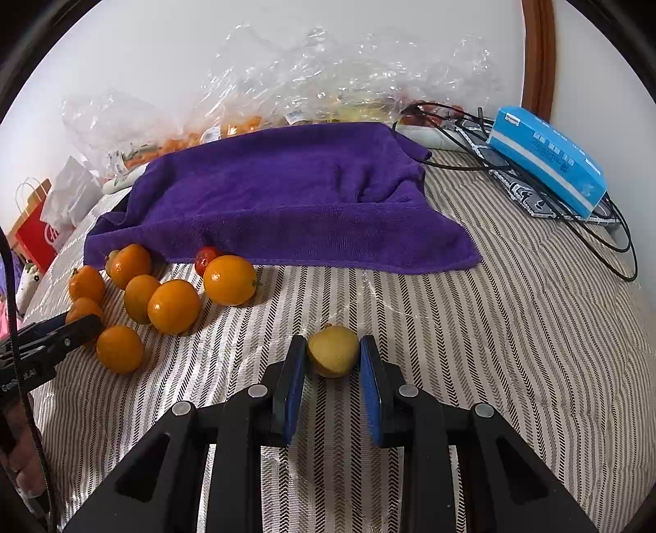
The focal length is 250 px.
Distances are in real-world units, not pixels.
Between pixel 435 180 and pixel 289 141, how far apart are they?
18.8 centimetres

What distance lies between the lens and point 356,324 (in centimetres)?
13.7

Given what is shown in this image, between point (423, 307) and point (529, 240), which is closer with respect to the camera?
point (423, 307)

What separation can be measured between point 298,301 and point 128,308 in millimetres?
122

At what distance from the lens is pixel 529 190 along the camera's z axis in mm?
198

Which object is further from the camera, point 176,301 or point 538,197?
point 538,197

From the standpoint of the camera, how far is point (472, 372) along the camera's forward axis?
0.111m

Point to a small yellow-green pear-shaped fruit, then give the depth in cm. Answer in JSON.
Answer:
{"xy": [333, 356], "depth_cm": 10.7}

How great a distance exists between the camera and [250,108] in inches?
13.72

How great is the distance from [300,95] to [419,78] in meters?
0.186

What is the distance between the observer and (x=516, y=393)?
9.7 centimetres

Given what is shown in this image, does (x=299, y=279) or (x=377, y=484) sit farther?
(x=299, y=279)

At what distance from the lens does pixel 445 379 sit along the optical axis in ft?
0.364

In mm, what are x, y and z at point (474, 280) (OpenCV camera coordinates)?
(94, 1, 149)

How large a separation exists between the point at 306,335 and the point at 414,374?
0.200 ft

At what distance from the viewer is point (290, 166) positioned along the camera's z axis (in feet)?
0.867

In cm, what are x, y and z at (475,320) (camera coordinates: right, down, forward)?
(8.4, 2.4, 13.1)

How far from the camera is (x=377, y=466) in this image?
0.285ft
